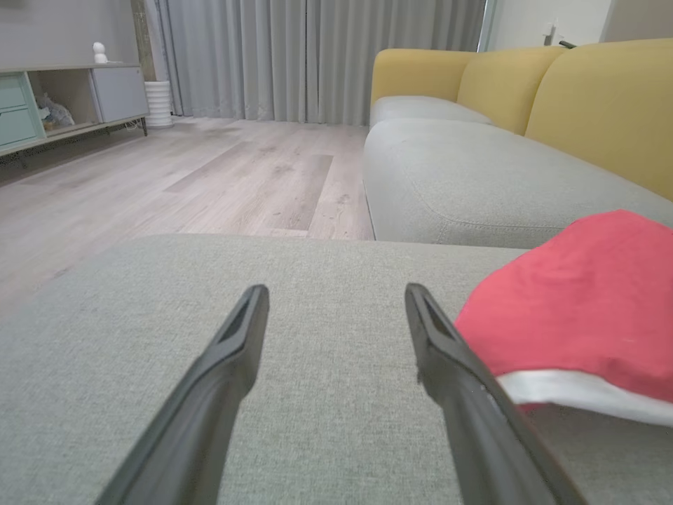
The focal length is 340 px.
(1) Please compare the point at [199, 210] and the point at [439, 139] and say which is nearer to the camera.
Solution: point at [439, 139]
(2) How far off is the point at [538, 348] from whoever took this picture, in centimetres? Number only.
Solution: 17.3
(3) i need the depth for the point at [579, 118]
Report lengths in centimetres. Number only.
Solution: 110.3
